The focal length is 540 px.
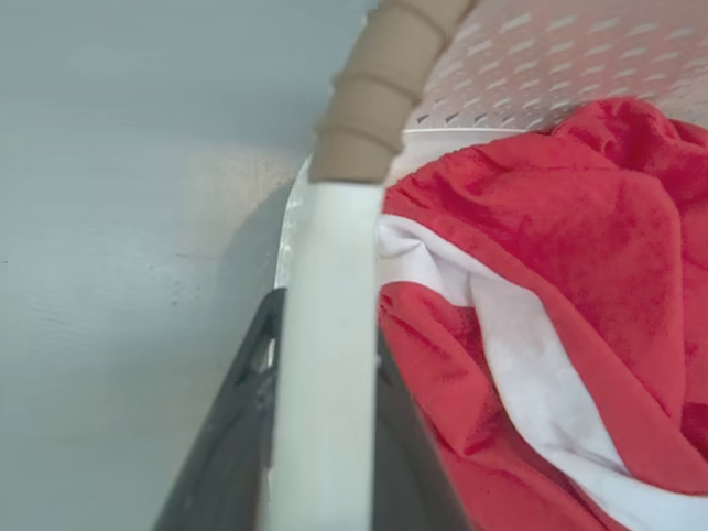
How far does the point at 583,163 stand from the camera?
194mm

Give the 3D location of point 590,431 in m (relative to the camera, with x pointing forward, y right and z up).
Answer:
(0.169, 0.073, -0.051)

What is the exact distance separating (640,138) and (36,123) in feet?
0.759

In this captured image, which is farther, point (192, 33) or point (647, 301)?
point (192, 33)

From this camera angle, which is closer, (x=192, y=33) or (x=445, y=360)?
(x=445, y=360)

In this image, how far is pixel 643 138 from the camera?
20.2 centimetres

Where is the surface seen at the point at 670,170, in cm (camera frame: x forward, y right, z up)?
(19.6, 10.9, 3.3)

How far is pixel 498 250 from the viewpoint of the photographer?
0.180 meters

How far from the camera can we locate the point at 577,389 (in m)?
0.169

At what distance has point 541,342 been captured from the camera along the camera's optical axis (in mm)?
173

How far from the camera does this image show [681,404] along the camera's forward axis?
0.548 ft

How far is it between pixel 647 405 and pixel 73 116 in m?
0.232

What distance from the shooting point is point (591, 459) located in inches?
6.72

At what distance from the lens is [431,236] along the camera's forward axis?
0.178m

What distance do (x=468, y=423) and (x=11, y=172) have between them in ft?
0.644

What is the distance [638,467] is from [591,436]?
16 mm

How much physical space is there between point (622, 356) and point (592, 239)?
0.038 metres

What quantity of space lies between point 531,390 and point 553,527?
0.145 feet

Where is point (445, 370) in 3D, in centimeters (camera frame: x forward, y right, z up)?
(16.9, 2.8, -3.3)

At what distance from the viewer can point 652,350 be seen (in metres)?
0.166
